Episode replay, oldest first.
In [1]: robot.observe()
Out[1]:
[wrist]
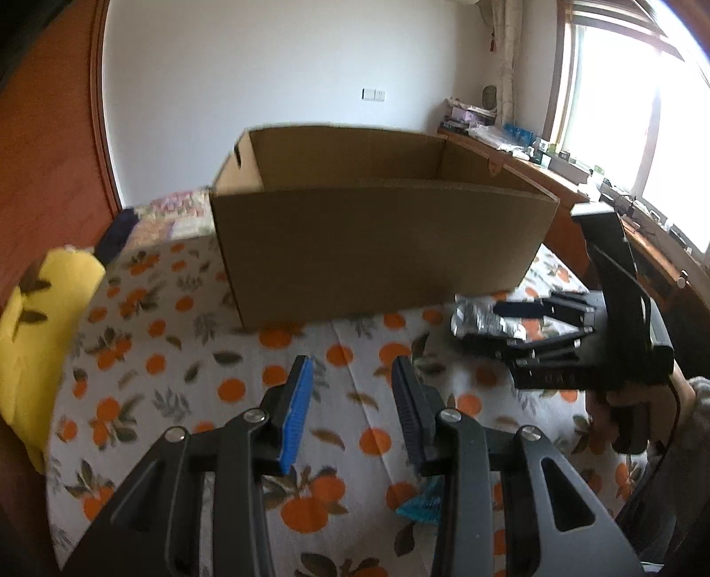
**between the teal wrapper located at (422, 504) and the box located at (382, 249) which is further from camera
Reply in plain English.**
Comparing how far the teal wrapper located at (422, 504) and the box located at (382, 249) are from the camera, the farther is the box.

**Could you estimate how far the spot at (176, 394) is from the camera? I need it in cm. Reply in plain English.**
The distance between the camera and the spot at (176, 394) comes out to 16.3 cm.

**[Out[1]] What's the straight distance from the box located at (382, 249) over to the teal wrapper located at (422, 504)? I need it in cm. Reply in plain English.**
The distance separating the box located at (382, 249) and the teal wrapper located at (422, 504) is roughly 16.7 cm.

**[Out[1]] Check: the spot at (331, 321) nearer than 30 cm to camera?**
Yes

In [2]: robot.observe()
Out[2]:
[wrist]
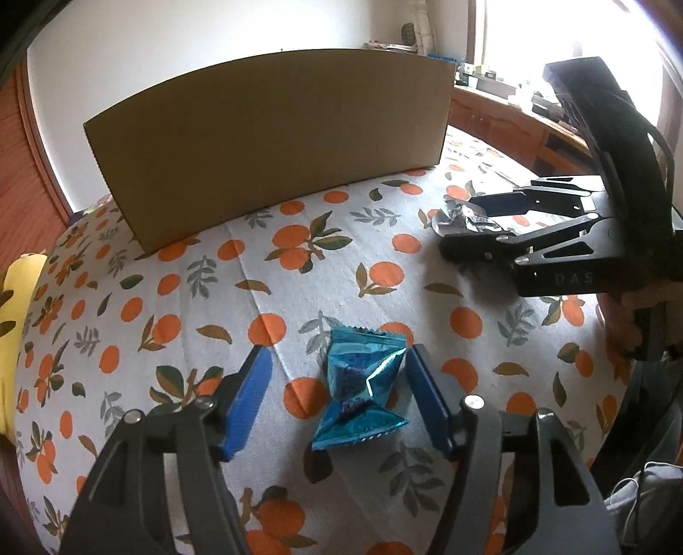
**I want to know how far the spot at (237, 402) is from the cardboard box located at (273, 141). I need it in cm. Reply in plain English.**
The distance of the spot at (237, 402) from the cardboard box located at (273, 141) is about 16.5 cm.

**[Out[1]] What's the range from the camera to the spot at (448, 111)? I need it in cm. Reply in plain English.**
By my estimate, the spot at (448, 111) is 173.4 cm from the camera.

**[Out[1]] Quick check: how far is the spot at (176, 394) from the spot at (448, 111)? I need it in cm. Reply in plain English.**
A straight line from the spot at (176, 394) to the spot at (448, 111) would be 238.6 cm long.

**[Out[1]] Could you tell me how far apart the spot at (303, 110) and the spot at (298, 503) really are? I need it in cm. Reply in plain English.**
Straight-line distance, the spot at (303, 110) to the spot at (298, 503): 200.4 cm.

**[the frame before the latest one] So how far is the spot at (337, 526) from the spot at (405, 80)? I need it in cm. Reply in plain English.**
The real-world distance between the spot at (337, 526) and the spot at (405, 80) is approximately 226.9 cm.

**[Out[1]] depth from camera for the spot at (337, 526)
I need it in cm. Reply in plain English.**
The spot at (337, 526) has a depth from the camera of 11.5 cm.

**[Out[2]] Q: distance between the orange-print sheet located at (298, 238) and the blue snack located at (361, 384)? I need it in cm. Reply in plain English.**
The segment joining the orange-print sheet located at (298, 238) and the blue snack located at (361, 384) has a length of 11.5 cm.

